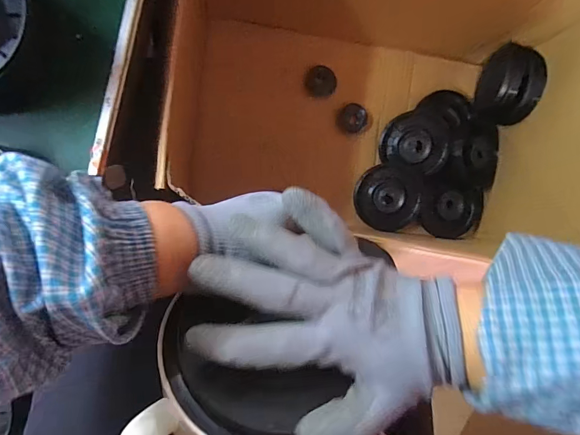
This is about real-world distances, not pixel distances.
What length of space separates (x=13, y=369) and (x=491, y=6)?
0.93 meters

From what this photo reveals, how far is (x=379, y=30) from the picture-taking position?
2.852ft

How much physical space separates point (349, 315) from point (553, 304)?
4.15 inches

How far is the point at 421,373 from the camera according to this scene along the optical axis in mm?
204

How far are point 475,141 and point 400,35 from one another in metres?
0.29

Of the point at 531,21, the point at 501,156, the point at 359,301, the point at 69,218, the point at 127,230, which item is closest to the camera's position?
the point at 69,218

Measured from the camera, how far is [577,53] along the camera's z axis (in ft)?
2.25

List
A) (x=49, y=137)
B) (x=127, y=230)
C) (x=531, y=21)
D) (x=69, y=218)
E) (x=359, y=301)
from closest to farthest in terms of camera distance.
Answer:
(x=69, y=218) → (x=127, y=230) → (x=359, y=301) → (x=49, y=137) → (x=531, y=21)

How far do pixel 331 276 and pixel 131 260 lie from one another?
115mm

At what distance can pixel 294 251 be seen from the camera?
21.3 centimetres

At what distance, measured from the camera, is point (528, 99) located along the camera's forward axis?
0.77 metres

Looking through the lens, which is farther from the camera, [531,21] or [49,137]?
[531,21]

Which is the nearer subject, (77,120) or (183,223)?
(183,223)

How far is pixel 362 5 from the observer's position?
844 mm

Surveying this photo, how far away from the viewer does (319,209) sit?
0.23 meters

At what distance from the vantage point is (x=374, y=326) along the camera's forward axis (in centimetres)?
21.1

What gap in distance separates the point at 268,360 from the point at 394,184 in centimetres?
67.0

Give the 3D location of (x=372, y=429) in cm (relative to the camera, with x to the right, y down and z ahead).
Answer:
(4.4, 11.4, 19.5)

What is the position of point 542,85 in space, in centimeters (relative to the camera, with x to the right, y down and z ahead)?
(47.4, -24.6, 75.1)

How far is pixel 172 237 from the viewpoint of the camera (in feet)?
0.68

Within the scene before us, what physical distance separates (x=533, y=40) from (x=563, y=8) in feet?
0.22

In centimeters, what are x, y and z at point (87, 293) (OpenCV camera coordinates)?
(-8.6, 3.2, 14.9)
